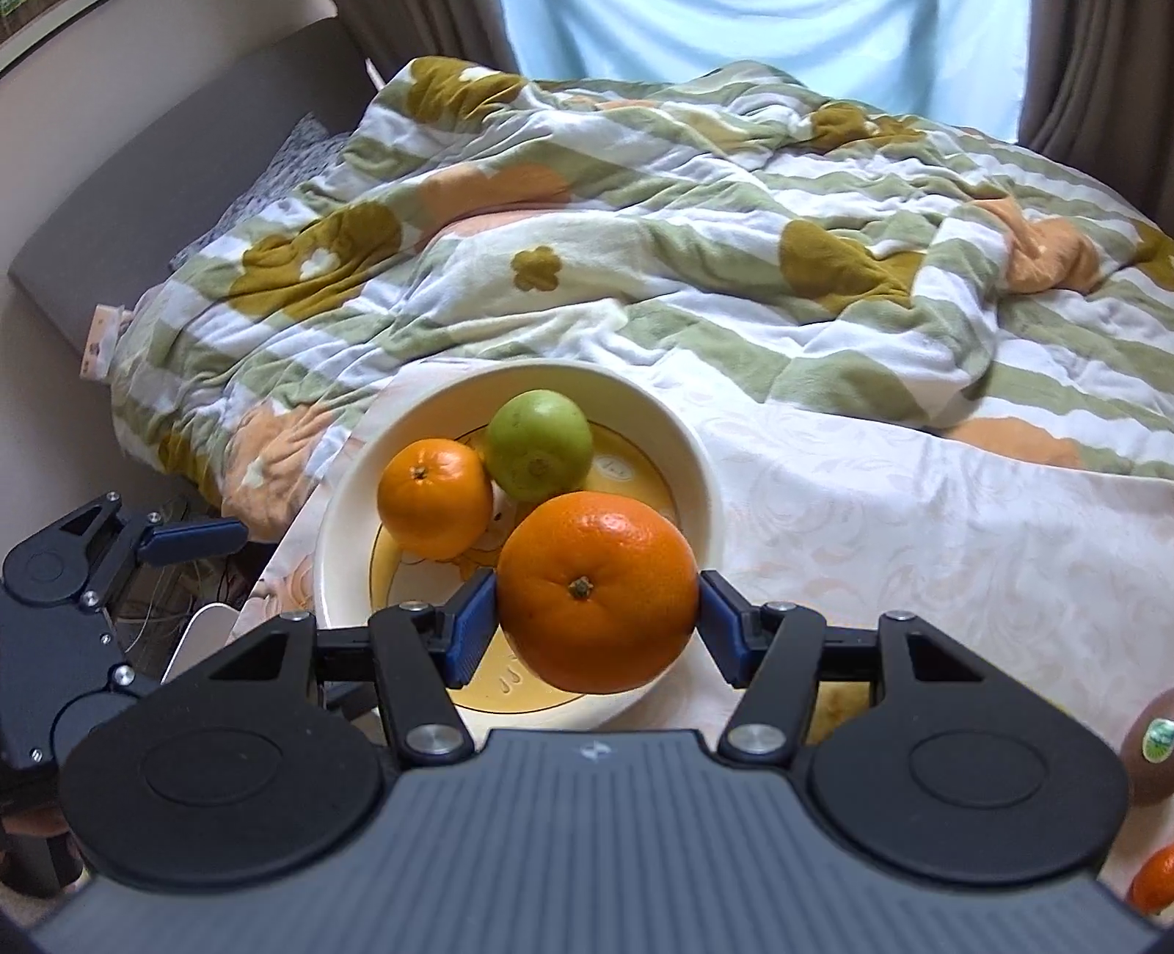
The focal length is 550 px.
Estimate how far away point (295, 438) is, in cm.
62.3
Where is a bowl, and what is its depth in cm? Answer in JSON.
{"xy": [650, 459], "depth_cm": 26.6}
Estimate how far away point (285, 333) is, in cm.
72.8
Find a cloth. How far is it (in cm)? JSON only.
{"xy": [829, 256], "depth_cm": 53.9}
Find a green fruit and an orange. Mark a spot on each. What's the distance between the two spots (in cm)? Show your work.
Green fruit: at (540, 452), depth ~ 24.0 cm
Orange: at (596, 577), depth ~ 11.8 cm
Gap across the image ~ 3.6 cm
Depth gap = 24.0 - 11.8 = 12.2 cm
Distance = sqrt(gap across the image**2 + depth gap**2) = sqrt(3.6**2 + 12.2**2) = 12.7 cm
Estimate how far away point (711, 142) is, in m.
0.71
